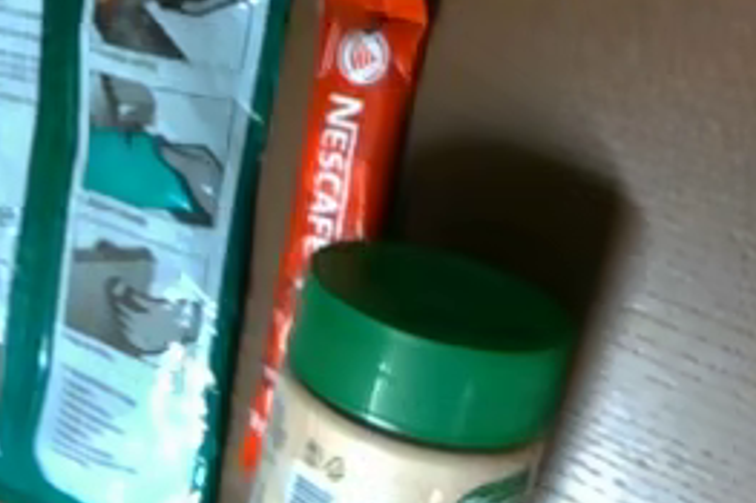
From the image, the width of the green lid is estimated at 6 cm.
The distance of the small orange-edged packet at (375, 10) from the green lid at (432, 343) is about 10 cm.
